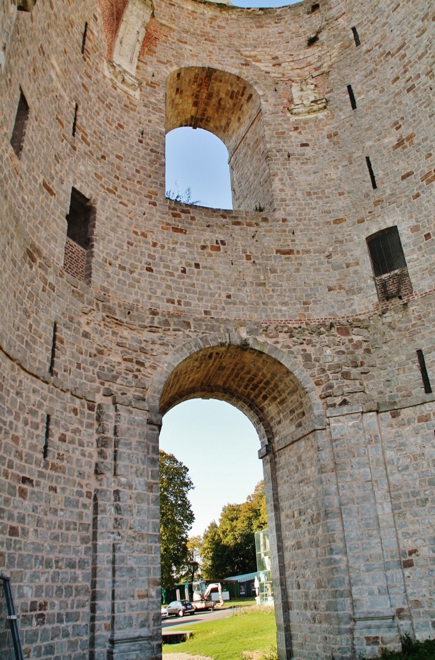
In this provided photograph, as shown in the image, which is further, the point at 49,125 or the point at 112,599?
the point at 49,125

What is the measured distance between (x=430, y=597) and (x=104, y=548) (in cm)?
512

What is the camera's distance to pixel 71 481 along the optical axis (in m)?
7.61

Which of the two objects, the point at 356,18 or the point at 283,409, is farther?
the point at 356,18

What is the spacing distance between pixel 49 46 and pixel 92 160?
6.73 ft

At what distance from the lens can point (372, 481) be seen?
29.8ft

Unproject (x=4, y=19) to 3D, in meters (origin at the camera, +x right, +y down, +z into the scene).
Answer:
(-2.78, -4.04, 6.84)

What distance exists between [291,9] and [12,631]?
16.1m

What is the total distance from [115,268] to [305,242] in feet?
14.3

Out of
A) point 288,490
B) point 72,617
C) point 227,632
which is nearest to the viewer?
point 72,617

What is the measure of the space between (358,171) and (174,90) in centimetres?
565

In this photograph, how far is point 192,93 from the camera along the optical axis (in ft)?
47.9

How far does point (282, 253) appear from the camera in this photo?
37.8 feet

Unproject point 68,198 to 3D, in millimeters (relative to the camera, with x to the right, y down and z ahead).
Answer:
(-2644, -2348, 9328)

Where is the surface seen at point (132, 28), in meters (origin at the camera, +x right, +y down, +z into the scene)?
(-2.07, -7.36, 12.80)

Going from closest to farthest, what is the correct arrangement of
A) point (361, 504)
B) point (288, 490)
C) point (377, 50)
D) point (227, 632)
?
point (361, 504), point (288, 490), point (377, 50), point (227, 632)

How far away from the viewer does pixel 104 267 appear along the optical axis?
968 cm

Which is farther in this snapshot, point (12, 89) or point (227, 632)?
point (227, 632)

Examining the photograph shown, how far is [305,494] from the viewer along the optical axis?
10.0m

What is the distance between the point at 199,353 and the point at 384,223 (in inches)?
190

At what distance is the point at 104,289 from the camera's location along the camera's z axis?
9.50 meters

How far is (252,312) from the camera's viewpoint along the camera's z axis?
1079cm

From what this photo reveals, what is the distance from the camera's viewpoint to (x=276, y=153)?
1284cm
